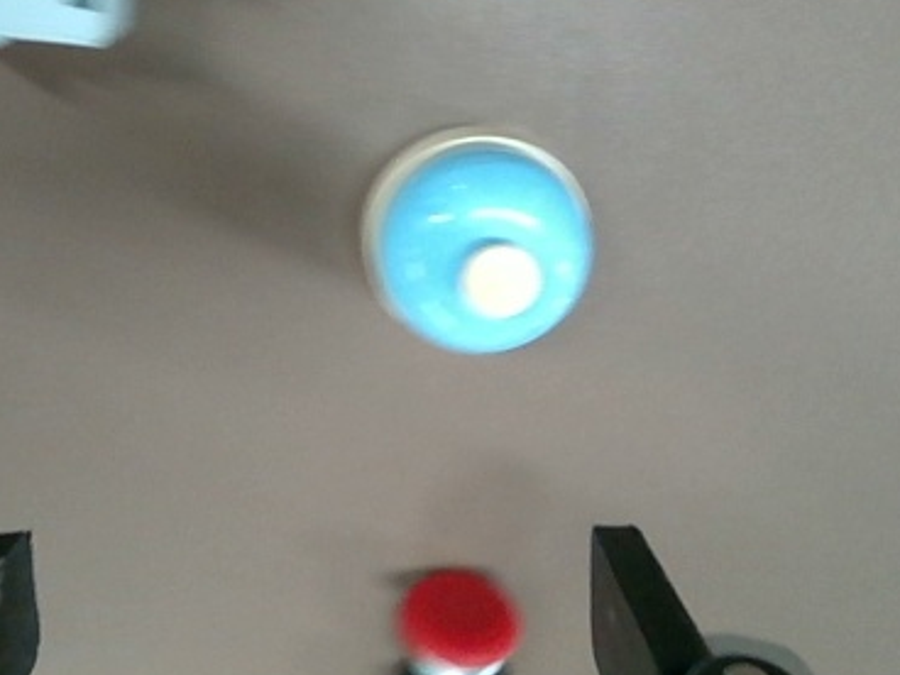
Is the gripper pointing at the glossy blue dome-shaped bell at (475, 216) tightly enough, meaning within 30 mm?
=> No.
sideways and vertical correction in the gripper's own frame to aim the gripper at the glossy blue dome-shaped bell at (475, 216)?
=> 3.8 cm to the right and 4.6 cm up.
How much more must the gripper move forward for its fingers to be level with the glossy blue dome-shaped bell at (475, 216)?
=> 9.1 cm.
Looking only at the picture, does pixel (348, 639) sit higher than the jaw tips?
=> No.
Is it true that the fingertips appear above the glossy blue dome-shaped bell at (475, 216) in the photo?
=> No.
